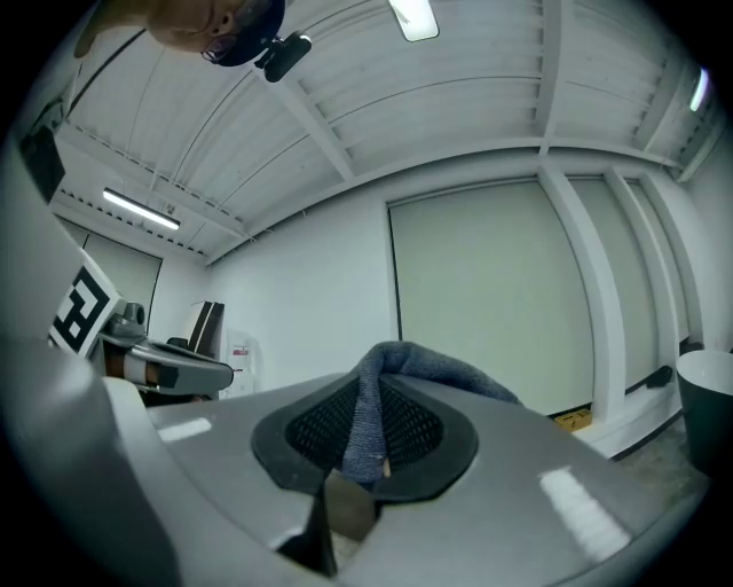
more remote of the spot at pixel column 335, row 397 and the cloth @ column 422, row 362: the cloth @ column 422, row 362
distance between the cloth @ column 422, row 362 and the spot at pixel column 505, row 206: 1699 millimetres
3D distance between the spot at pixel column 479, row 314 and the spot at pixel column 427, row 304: 385 millimetres
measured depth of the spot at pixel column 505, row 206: 1150 millimetres
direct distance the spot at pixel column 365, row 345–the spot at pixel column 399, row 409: 1165 millimetres
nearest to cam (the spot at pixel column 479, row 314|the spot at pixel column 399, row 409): the spot at pixel column 399, row 409
